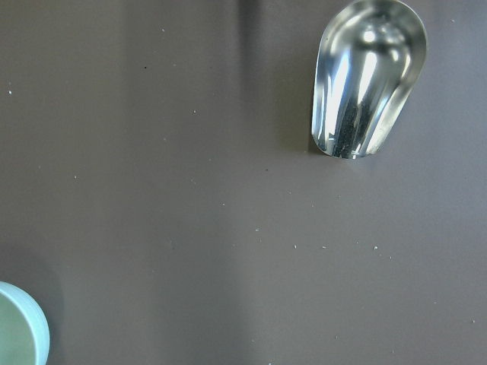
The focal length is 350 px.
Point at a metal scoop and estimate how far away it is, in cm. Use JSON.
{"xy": [365, 75], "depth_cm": 33.3}
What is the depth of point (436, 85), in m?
0.352
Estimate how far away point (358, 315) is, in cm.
35.4
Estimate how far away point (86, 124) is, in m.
0.369
